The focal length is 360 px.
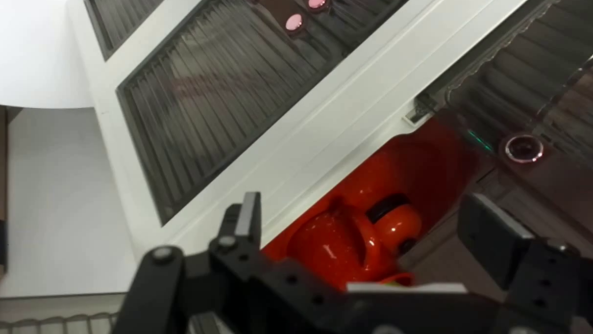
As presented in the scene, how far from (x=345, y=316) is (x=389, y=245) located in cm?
27.6

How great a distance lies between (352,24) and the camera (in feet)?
0.885

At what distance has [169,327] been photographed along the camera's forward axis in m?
0.084

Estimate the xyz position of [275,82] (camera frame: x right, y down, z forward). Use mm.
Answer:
(-17, -68, 291)

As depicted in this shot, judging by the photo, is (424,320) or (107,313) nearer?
(424,320)

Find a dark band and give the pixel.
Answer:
[386,208]

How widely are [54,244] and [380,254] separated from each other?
0.964 metres

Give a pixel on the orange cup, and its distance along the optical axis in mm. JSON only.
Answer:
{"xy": [327, 244], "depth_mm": 303}

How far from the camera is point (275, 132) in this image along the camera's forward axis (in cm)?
26.7

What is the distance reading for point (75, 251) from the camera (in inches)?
35.07

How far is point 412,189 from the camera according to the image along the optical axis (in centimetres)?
36.1

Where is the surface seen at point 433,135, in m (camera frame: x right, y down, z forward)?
(0.117, -0.027, 0.310)

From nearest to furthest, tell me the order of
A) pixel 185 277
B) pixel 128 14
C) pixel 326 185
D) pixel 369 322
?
1. pixel 369 322
2. pixel 185 277
3. pixel 326 185
4. pixel 128 14

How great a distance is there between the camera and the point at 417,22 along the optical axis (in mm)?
242

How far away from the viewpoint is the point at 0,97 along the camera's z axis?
63.3 cm

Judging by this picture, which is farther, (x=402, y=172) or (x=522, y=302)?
(x=402, y=172)

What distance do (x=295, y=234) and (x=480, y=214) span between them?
19.8 cm

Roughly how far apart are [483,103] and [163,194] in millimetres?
246

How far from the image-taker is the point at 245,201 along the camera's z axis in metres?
0.145
